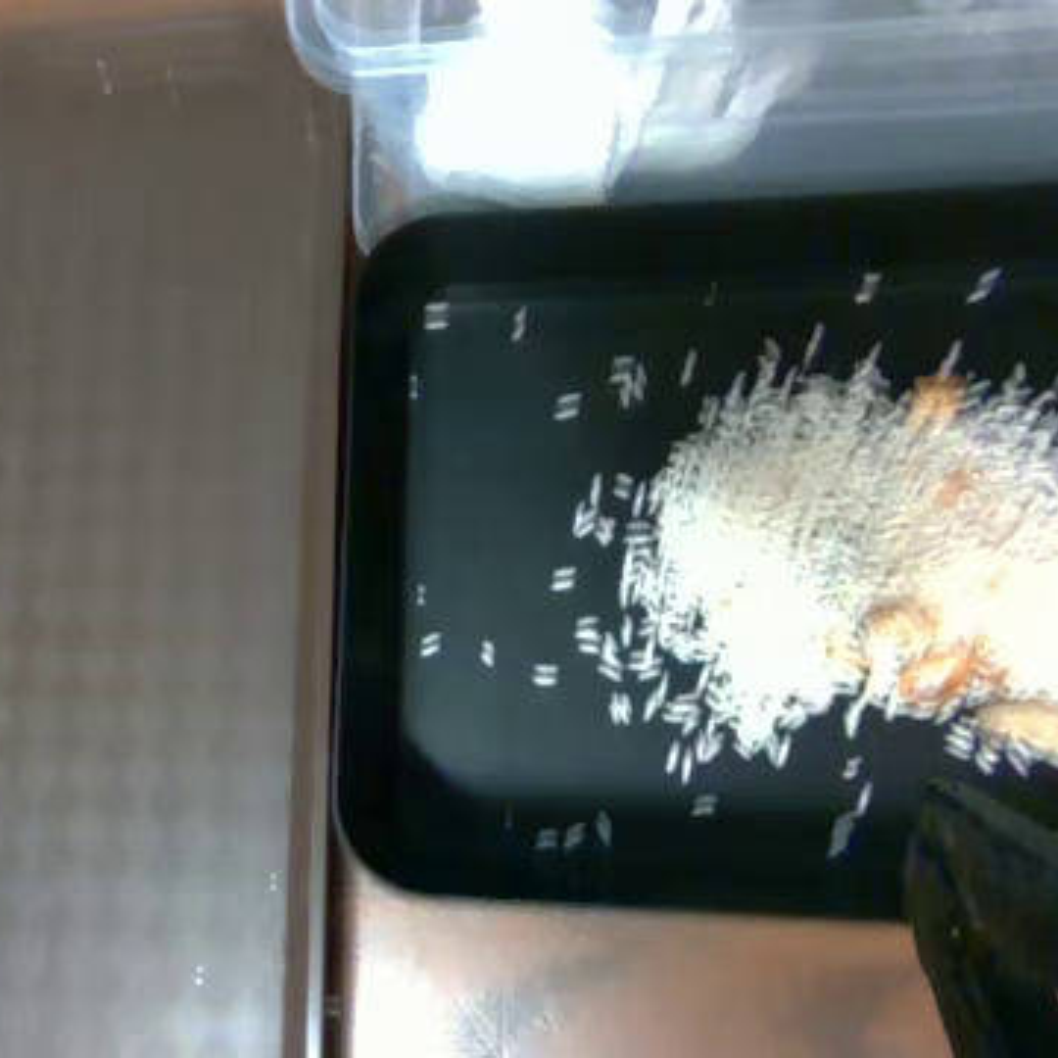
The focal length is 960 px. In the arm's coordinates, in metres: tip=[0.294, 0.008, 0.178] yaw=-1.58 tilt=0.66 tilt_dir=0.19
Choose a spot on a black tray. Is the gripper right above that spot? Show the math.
Black tray: at (489, 759)
Spot straight below the gripper: (520, 781)
Error right in the image ≈ -0.009 m
Error up in the image ≈ 0.007 m
Image right, in the arm's axes = (cos(yaw), sin(yaw)) = (cos(-1.58), sin(-1.58)) = (-0.009, -1.000)
Image up, in the arm's axes = (-sin(yaw), cos(yaw)) = (1.000, -0.009)
Move = error right × image right + error up × image up = -0.009 × (-0.009, -1.000) + 0.007 × (1.000, -0.009) = (0.007, 0.009) m
New position = tip + move = (0.294, 0.008) + (0.007, 0.009) = (0.301, 0.017) m
Length of the move = √(0.007² + 0.009²) = 0.011 m
Lined up (within 0.02 m)? 0.011 < 0.02, so yes
